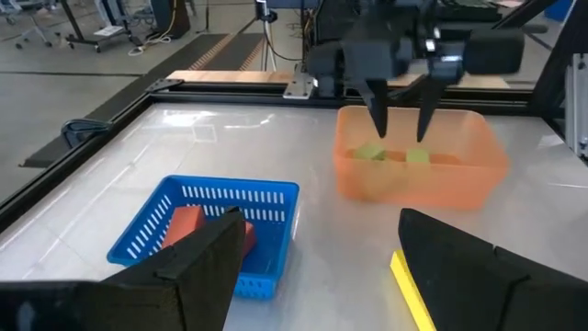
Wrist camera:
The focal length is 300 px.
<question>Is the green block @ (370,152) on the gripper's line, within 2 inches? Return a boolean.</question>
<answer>false</answer>
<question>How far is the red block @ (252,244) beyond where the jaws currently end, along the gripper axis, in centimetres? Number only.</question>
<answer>16.7</answer>
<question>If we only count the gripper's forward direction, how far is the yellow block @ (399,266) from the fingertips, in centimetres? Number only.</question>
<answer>12.8</answer>
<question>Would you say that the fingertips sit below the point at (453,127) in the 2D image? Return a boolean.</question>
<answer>true</answer>
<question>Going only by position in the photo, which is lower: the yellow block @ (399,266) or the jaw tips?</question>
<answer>the yellow block @ (399,266)</answer>
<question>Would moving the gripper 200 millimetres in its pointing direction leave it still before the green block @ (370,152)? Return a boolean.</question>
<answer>true</answer>
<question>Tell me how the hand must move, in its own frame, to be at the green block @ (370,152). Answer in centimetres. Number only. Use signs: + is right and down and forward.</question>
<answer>[8.6, 5.8, 27.8]</answer>
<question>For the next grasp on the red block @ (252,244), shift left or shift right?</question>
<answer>left</answer>
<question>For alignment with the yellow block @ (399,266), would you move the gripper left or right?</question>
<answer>right</answer>
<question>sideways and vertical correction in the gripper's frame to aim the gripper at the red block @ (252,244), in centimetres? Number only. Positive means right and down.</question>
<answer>[-5.7, 12.4]</answer>
